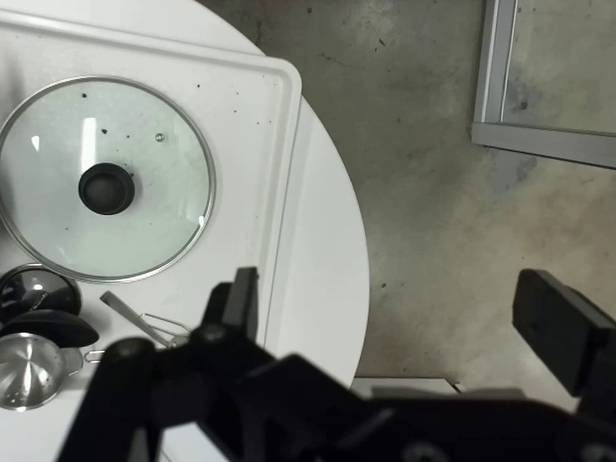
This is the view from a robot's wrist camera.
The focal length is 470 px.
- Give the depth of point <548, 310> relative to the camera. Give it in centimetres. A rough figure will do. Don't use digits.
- Fourteen centimetres
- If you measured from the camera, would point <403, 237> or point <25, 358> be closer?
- Point <25, 358>
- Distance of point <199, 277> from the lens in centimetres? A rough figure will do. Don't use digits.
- Fifty-nine centimetres
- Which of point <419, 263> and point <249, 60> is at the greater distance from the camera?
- Point <419, 263>
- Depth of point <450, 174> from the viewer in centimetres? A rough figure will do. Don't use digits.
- One hundred thirty-seven centimetres
